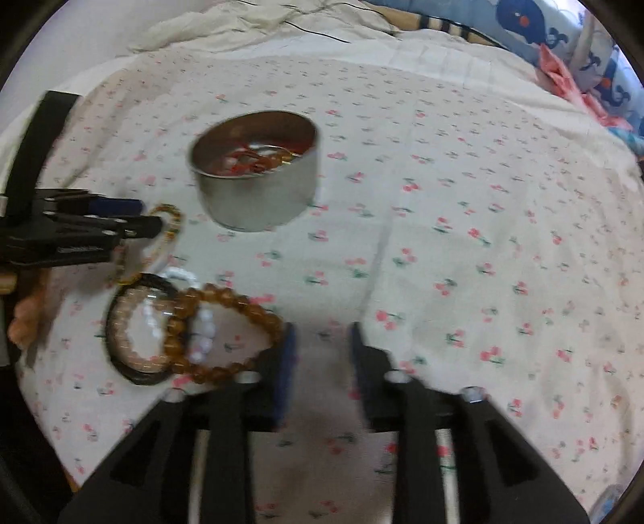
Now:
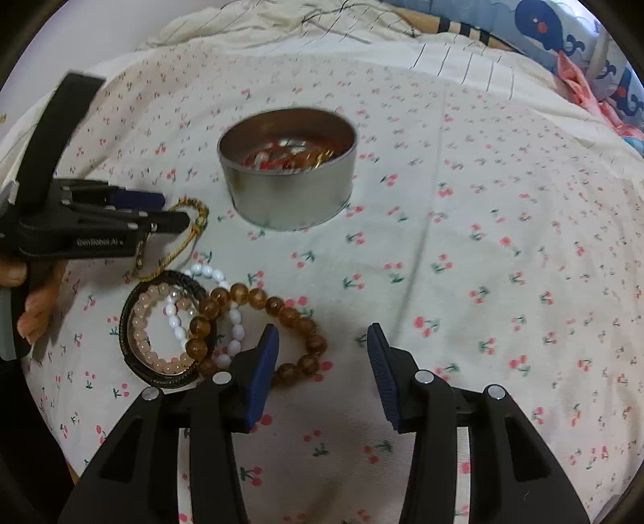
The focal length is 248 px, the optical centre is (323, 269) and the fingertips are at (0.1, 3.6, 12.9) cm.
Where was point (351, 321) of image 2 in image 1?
[313, 317]
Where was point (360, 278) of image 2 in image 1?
[322, 275]
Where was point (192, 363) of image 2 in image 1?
[169, 360]
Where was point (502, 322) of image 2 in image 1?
[472, 313]
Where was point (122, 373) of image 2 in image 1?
[107, 373]
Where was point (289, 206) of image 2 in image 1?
[255, 207]
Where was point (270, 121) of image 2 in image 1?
[239, 126]
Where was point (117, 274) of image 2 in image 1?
[100, 279]
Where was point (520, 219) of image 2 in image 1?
[491, 210]
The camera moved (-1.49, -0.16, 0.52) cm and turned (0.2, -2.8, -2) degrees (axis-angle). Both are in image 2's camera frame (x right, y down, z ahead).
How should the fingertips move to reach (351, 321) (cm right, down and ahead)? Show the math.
In image 1: (313, 317)
Lens distortion: small
Without the rotation = (313, 317) rotated by (-0.2, 2.8, 2) degrees = (323, 318)
Shift in x = 323 − 351 = -28 px
Pixels from centre = 323 − 323 = 0 px
Depth = (focal length × move right − pixels from centre × move ahead) / shift = (248 × (-1.49) − 0 × 0.52) / (-28) = (-369.52 − 0) / (-28) = -369.52 / (-28) = 13.2 cm
Right of the camera = (x − centre x) × depth / focal length = (351 − 323) × 13.2 / 248 = 1.5 cm
Down from the camera = (y − centre y) × depth / focal length = (321 − 269) × 13.2 / 248 = 2.8 cm
Offset = (right, down, depth) − fingertips = (1.5, 2.8, 13.2) − (0.1, 3.6, 12.9) = (1.4, -0.8, 0.3) cm
Is that point where the fingertips would close? yes
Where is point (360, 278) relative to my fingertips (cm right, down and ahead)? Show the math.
In image 1: (322, 275)
Lens distortion: small
Without the rotation = (322, 275) rotated by (-0.2, 2.8, 2) degrees = (334, 276)
Shift in x = 334 − 360 = -26 px
Pixels from centre = 334 − 323 = 11 px
Depth = (focal length × move right − pixels from centre × move ahead) / shift = (248 × (-1.49) − 11 × 0.52) / (-26) = (-369.52 − 5.72) / (-26) = -375.24 / (-26) = 14.4 cm
Right of the camera = (x − centre x) × depth / focal length = (360 − 323) × 14.4 / 248 = 2.1 cm
Down from the camera = (y − centre y) × depth / focal length = (278 − 269) × 14.4 / 248 = 0.5 cm
Offset = (right, down, depth) − fingertips = (2.1, 0.5, 14.4) − (0.1, 3.6, 12.9) = (2.0, -3.1, 1.5) cm
Is that point where the fingertips would close? no
